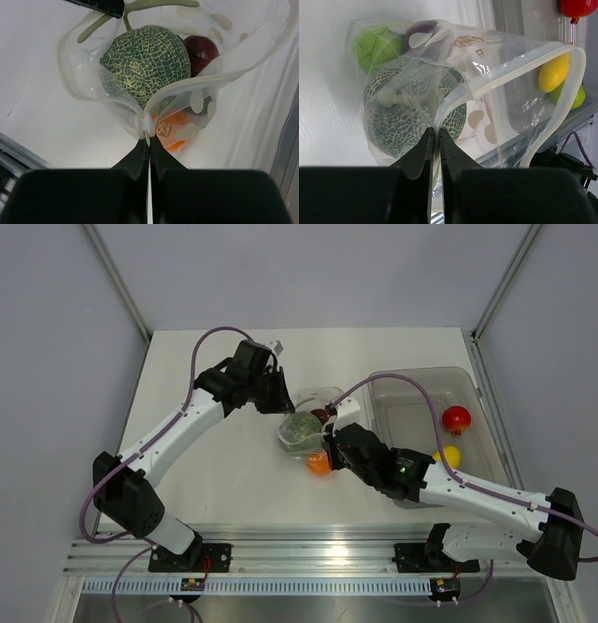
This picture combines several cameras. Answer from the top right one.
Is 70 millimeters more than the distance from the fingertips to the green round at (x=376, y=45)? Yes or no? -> no
